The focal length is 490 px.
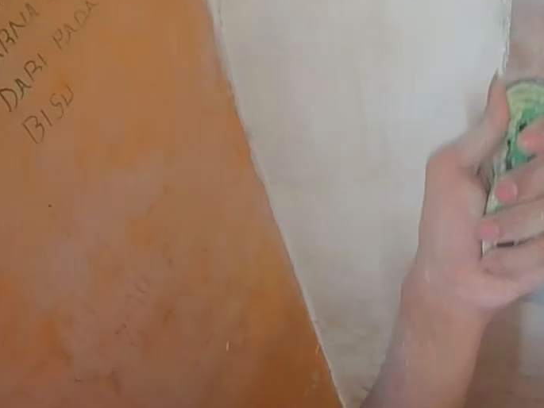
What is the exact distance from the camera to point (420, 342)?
0.290 meters

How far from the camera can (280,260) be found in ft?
2.031

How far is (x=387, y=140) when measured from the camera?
399 millimetres

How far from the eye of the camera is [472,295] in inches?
9.97

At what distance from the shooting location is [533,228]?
0.221m

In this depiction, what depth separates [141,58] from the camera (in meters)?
0.317

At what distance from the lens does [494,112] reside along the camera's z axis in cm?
24.2

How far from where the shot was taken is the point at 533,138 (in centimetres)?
22.4

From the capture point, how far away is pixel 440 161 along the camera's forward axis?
0.837 ft
